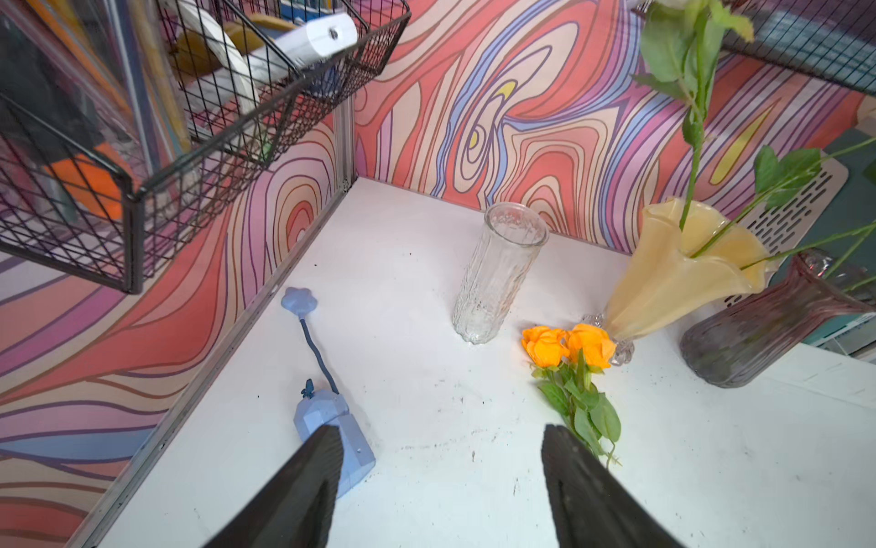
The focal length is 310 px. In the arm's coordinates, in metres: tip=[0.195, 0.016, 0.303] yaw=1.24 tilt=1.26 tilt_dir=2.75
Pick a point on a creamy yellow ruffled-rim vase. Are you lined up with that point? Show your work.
Creamy yellow ruffled-rim vase: at (672, 276)
Where the gripper would land if lowered vertically: (383, 547)
Error right in the image ≈ 0.292 m
Error up in the image ≈ 0.212 m
Image right, in the arm's axes = (cos(yaw), sin(yaw)) = (cos(1.24), sin(1.24)) = (0.325, 0.946)
Image up, in the arm's axes = (-sin(yaw), cos(yaw)) = (-0.946, 0.325)
Move = error right * image right + error up * image up = 0.292 * (0.325, 0.946) + 0.212 * (-0.946, 0.325) = (-0.106, 0.345) m
New position = tip + move = (0.195, 0.016) + (-0.106, 0.345) = (0.089, 0.361) m
Length of the move = sqrt((-0.106)^2 + 0.345^2) = 0.361 m
Lined up (within 0.02 m)? 0.361 >= 0.02, so no
